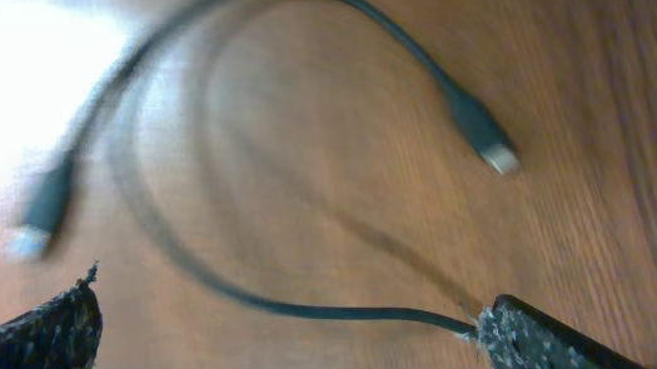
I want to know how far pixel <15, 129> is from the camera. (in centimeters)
18.0 cm.

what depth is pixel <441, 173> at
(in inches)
6.2 in.

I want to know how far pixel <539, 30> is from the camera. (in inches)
6.2 in.

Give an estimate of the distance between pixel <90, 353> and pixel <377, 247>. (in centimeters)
10.1 cm.

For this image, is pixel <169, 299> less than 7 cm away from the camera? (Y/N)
N.

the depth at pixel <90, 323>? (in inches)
3.5 in.

